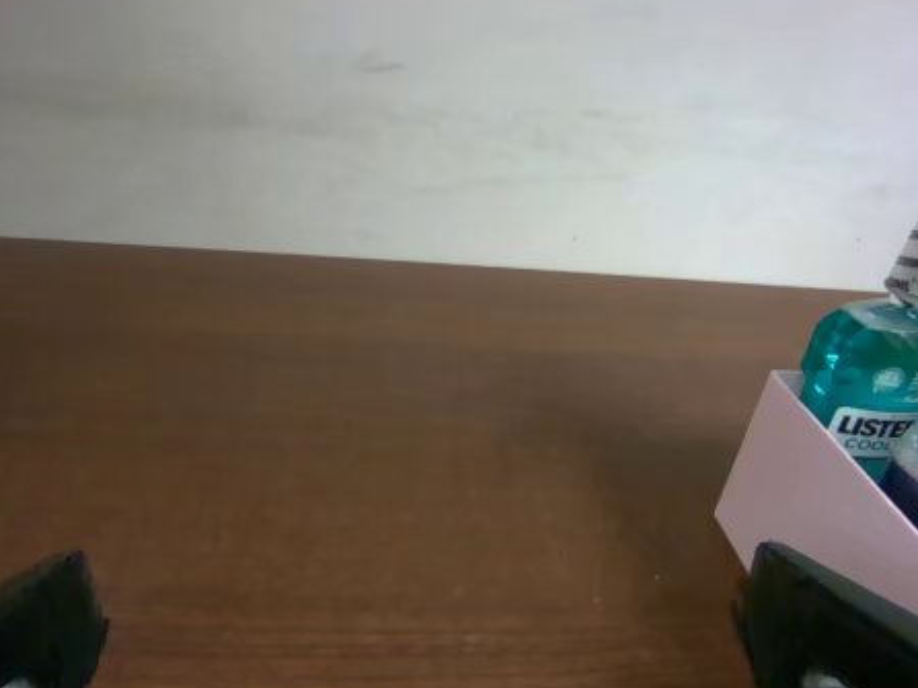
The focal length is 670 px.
1. Straight-line distance, gripper fingertips to the teal mouthwash bottle at 898,348?
A: 0.05 metres B: 0.15 metres C: 0.26 metres D: 0.08 metres
C
